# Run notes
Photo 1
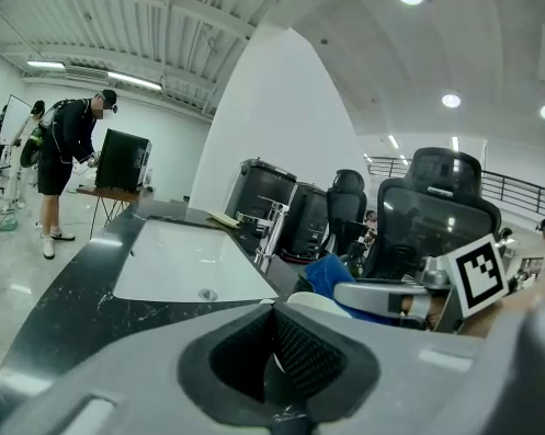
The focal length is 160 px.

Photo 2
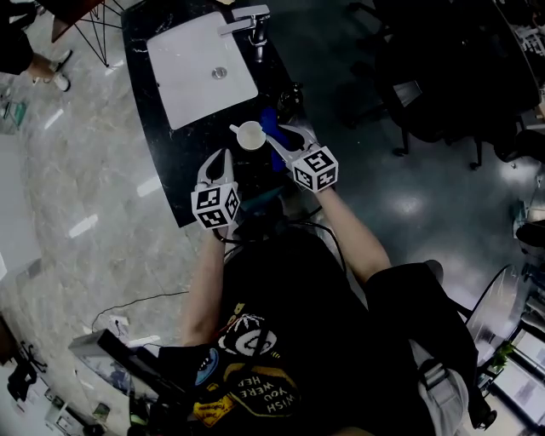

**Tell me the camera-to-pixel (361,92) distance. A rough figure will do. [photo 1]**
That's 11 ft.

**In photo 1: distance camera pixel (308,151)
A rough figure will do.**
Close to 7 ft.

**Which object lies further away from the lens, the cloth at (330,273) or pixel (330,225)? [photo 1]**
Farther: pixel (330,225)

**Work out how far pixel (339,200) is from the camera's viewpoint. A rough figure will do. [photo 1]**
Somewhere near 4 ft.

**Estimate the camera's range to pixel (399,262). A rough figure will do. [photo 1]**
Pixel (399,262) sits about 2 ft away.

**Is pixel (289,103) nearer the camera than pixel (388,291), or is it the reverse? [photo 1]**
That's pixel (388,291).

